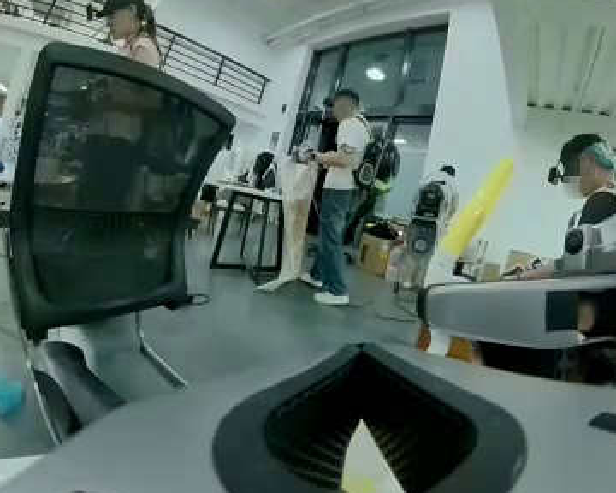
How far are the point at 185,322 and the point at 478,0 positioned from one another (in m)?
5.770

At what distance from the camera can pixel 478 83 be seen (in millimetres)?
2864

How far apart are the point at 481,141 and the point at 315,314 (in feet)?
10.714

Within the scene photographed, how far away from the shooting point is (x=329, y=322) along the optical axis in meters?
1.805

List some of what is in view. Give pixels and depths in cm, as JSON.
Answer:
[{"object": "black office chair", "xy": [117, 192], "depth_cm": 55.6}]

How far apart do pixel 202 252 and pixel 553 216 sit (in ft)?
13.821

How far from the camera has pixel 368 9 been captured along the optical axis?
375.4cm

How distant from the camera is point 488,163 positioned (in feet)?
9.533

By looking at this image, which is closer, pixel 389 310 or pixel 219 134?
pixel 219 134

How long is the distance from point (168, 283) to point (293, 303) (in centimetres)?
134.1

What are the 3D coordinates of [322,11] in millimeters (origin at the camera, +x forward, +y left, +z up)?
(4403, -123, 5167)

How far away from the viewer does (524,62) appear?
1490 mm

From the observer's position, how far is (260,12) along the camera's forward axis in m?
4.763

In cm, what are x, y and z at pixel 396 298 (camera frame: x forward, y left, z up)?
(255.1, -89.7, -55.4)

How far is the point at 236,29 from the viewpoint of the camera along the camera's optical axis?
4.847 metres

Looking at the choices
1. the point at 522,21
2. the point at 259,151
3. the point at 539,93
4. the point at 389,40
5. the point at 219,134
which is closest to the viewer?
the point at 219,134

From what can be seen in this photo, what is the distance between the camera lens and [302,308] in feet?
6.365

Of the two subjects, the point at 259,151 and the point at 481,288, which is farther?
the point at 259,151
